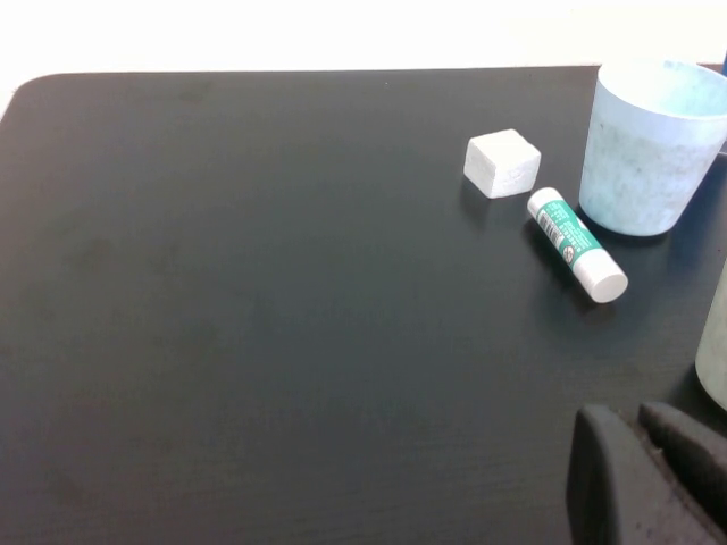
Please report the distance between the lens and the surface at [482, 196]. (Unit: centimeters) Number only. 44.5
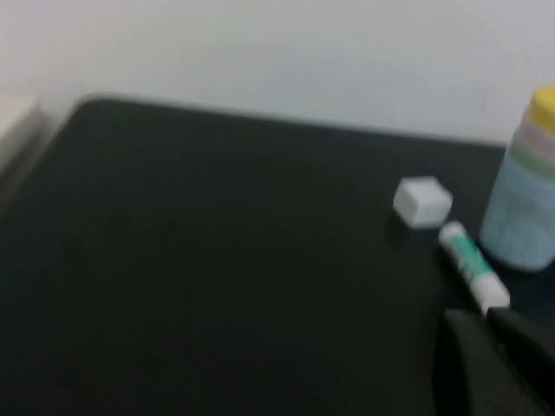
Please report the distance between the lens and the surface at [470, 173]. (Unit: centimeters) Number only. 56.4
